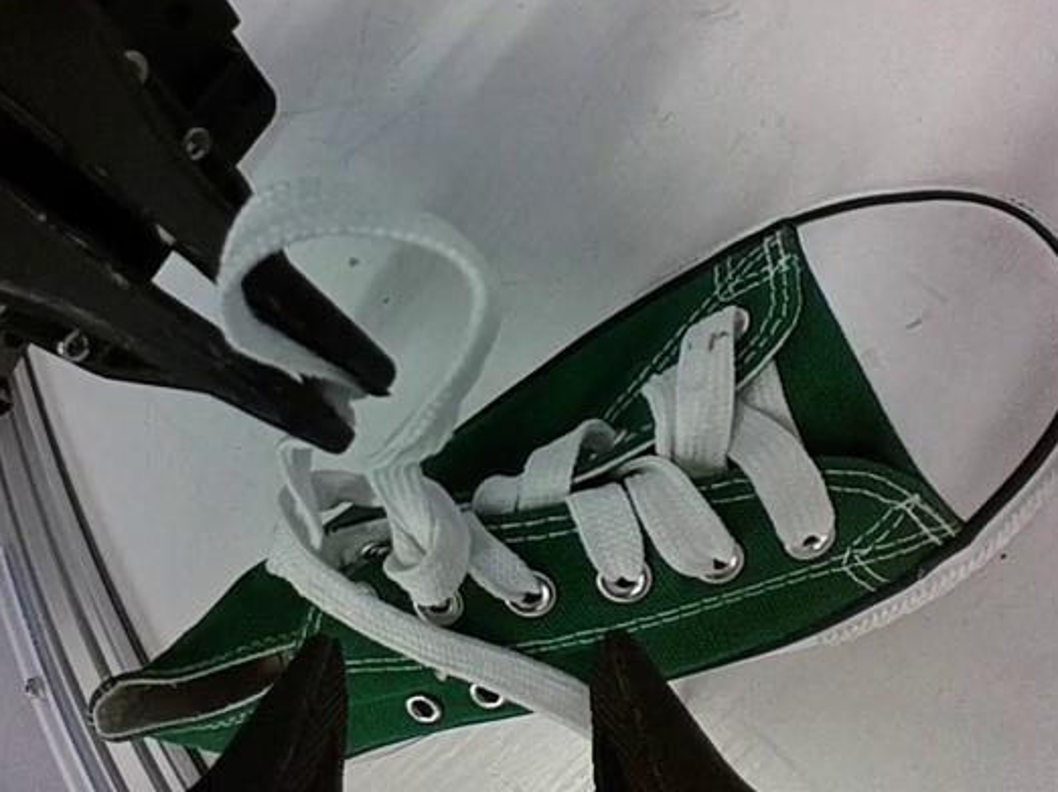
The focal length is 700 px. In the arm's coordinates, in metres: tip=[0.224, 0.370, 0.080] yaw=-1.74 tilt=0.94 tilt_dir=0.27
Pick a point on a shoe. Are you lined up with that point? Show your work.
Shoe: at (815, 428)
Where the gripper would land if lowered vertically: (561, 635)
Gap right in the picture ≈ 0.048 m
Gap up in the picture ≈ 0.035 m
Picture right, in the arm's axes = (cos(yaw), sin(yaw)) = (cos(-1.74), sin(-1.74)) = (-0.168, -0.986)
Picture up, in the arm's axes = (-sin(yaw), cos(yaw)) = (0.986, -0.168)
Move = gap right * picture right + gap up * picture up = 0.048 * (-0.168, -0.986) + 0.035 * (0.986, -0.168) = (0.026, -0.053) m
Target = tip + move = (0.224, 0.370) + (0.026, -0.053) = (0.250, 0.317) m
Length of the move = sqrt(0.026^2 + (-0.053)^2) = 0.059 m
Lined up (within 0.02 m)? 0.059 >= 0.02, so no
